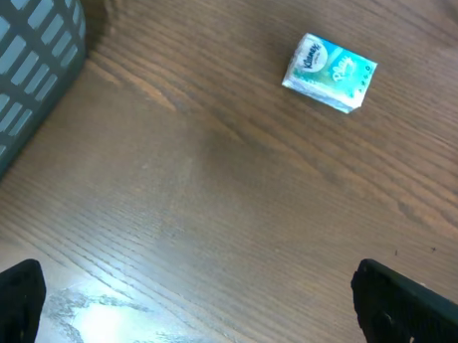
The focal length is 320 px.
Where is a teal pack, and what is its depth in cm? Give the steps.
Location: (329, 75)
Opposite edges: (293, 58), (366, 90)
Span in pixels = √((366 - 293)² + (90 - 58)²) = 80 px
True span ≈ 7.5 cm
Depth = focal length · true span / span in pixels = 320 · 7.5 / 80 = 30.0 cm
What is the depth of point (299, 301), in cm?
30.6
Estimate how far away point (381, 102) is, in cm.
33.5
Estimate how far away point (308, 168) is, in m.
0.324
